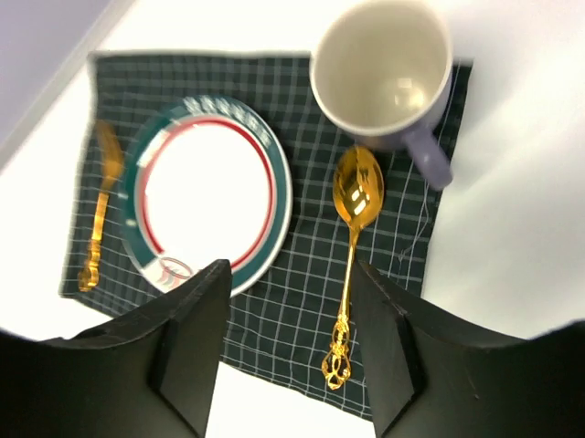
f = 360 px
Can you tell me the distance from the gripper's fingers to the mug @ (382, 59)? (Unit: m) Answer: 0.182 m
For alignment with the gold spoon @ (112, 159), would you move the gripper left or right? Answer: left
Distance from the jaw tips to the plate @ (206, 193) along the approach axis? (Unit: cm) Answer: 17.2 cm
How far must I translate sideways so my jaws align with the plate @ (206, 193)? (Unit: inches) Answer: left 3.3 in
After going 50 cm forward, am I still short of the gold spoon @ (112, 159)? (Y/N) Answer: N
